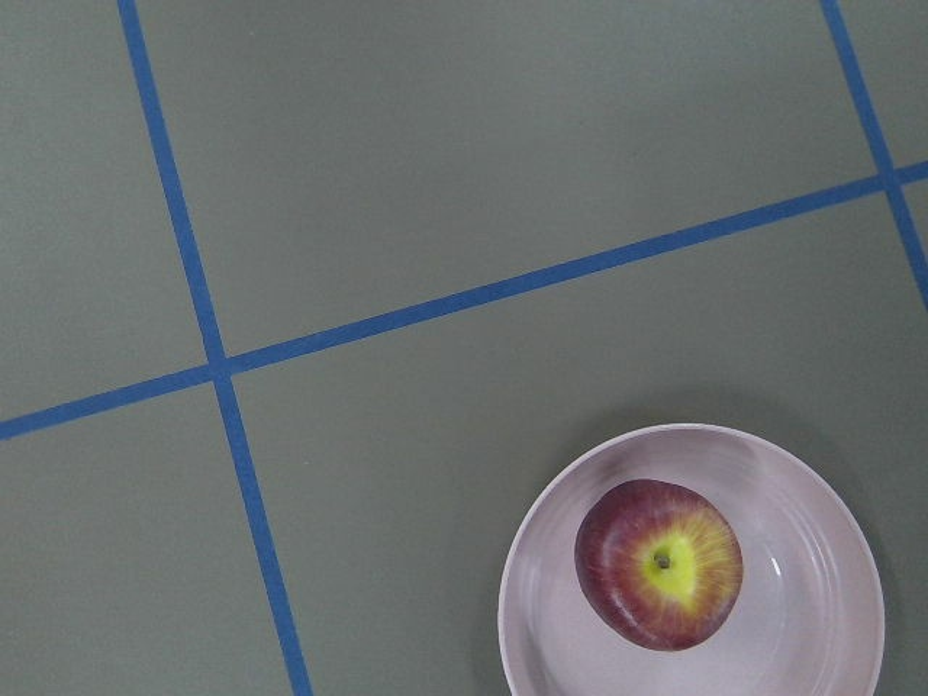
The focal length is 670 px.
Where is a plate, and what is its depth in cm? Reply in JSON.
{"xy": [801, 634], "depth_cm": 36.5}
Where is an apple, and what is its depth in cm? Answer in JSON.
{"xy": [656, 551], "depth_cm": 30.6}
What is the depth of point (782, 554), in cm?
36.8
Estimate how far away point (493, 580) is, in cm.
37.3
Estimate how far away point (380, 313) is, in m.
0.386
